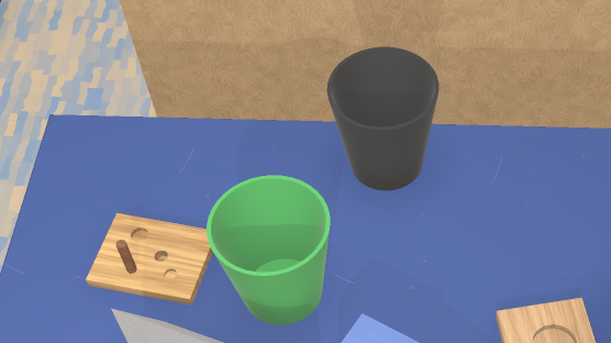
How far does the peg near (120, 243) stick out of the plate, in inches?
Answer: 1.4 inches.
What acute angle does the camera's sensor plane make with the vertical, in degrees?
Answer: 51°.
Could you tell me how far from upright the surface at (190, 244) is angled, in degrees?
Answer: 90°.
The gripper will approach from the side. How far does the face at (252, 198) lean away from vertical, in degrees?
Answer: 9°.
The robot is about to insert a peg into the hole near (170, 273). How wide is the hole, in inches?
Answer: 0.4 inches.
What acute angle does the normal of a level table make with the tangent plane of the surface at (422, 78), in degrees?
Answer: 8°.
